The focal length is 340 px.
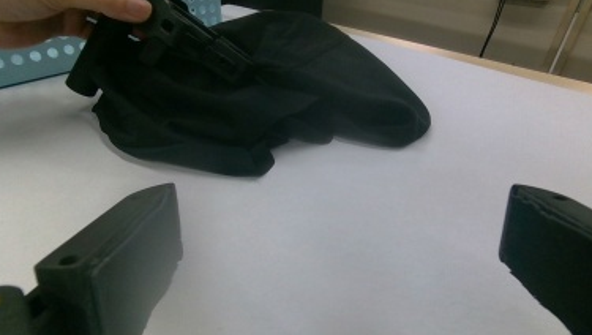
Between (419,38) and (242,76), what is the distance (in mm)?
1448

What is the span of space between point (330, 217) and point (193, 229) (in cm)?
7.7

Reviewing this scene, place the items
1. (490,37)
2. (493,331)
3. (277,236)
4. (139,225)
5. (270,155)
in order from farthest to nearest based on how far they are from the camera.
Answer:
1. (490,37)
2. (270,155)
3. (277,236)
4. (493,331)
5. (139,225)

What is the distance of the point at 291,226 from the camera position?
191mm

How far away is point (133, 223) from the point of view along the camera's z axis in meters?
0.069

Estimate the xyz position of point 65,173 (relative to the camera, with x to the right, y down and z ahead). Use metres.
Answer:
(-0.153, 0.004, 0.233)

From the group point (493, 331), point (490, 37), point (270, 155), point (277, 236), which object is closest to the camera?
point (493, 331)

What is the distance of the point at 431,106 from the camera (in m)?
0.310

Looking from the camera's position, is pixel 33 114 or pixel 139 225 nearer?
pixel 139 225

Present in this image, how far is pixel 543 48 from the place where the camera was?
1.217 meters

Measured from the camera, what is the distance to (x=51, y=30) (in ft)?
0.876

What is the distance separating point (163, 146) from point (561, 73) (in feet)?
4.872

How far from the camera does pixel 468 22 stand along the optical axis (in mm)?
1342

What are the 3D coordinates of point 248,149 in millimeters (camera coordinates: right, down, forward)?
(-33, -13, 242)

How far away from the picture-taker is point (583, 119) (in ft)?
0.957

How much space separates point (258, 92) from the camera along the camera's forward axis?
0.268 metres

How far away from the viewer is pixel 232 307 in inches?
6.00

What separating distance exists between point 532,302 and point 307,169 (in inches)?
5.64

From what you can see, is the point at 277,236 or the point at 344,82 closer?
the point at 277,236

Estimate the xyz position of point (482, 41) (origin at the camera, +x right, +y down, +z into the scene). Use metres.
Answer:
(0.739, -0.498, 1.334)

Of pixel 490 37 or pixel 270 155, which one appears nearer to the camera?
pixel 270 155

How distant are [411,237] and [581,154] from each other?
0.172 metres

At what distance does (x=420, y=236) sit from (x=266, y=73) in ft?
0.564
